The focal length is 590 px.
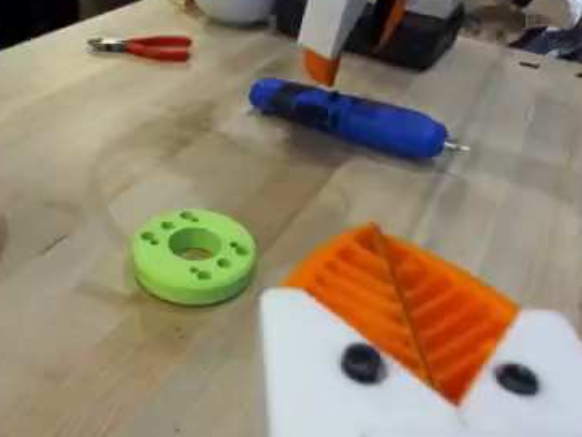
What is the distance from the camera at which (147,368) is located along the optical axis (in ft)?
1.144

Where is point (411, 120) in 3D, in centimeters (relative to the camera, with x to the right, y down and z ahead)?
(11.4, -9.3, 57.6)

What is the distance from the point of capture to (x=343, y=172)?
1.854 ft

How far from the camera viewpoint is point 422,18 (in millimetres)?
799

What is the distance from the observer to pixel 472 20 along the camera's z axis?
1.062 metres

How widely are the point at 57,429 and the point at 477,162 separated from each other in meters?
0.469

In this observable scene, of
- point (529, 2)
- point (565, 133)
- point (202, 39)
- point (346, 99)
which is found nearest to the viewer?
point (346, 99)

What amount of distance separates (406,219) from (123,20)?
55.6 cm

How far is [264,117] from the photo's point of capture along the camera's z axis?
63.8 cm

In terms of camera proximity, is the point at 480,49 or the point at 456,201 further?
the point at 480,49

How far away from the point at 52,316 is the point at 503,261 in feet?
1.124

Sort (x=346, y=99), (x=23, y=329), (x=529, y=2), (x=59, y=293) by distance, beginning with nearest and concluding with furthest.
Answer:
(x=23, y=329)
(x=59, y=293)
(x=346, y=99)
(x=529, y=2)

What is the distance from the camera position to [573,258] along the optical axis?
0.501m

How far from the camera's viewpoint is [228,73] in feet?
2.388

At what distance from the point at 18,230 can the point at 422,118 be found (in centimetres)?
37.8

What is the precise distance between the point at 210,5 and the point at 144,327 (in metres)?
0.598

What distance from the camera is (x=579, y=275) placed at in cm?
48.2

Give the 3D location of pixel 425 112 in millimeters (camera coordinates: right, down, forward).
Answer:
(154, -122, 698)

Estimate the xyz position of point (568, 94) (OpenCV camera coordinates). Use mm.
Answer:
(351, -158, 792)

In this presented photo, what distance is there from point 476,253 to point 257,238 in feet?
0.574

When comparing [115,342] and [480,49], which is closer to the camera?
[115,342]

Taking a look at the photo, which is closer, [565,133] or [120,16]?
[565,133]

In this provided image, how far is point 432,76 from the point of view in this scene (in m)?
0.792
